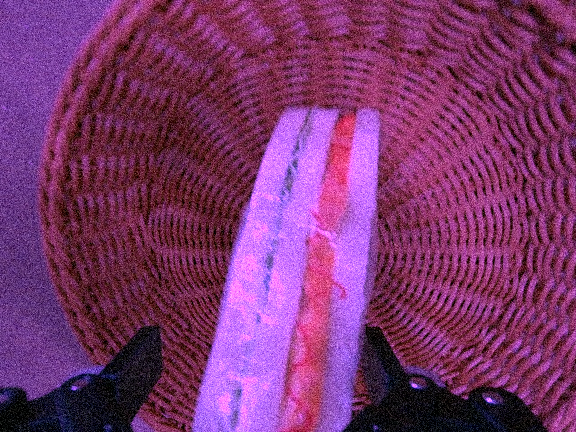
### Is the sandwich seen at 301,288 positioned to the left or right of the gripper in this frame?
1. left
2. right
2. right

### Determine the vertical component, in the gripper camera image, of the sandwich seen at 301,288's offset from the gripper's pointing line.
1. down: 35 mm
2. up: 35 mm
2. up: 35 mm

